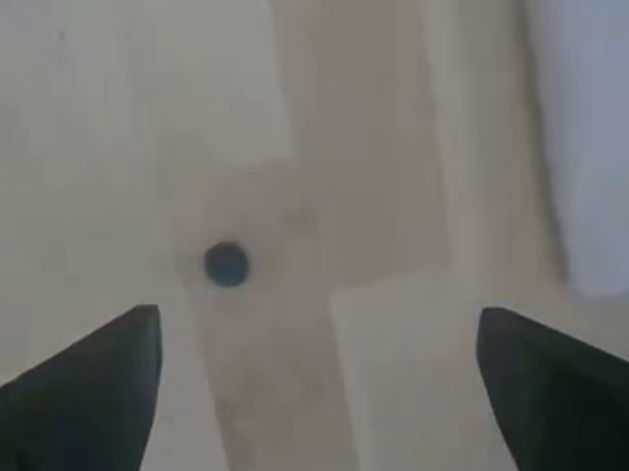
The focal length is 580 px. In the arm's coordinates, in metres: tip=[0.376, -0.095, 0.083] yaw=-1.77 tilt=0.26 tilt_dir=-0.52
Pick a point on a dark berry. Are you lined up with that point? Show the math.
Dark berry: pixel (228, 264)
Where the gripper would land: (263, 273)
Gap right in the picture ≈ -0.012 m
Gap up in the picture ≈ 0.003 m
Picture right, in the arm's axes = (cos(yaw), sin(yaw)) = (cos(-1.77), sin(-1.77)) = (-0.198, -0.980)
Picture up, in the arm's axes = (-sin(yaw), cos(yaw)) = (0.980, -0.198)
Move = gap right × picture right + gap up × picture up = -0.012 × (-0.198, -0.980) + 0.003 × (0.980, -0.198) = (0.005, 0.011) m
Target = tip + move = (0.376, -0.095) + (0.005, 0.011) = (0.381, -0.084) m
Distance to move = √(0.005² + 0.011²) = 0.012 m
Lined up (within 0.02 m)? 0.012 < 0.02, so yes
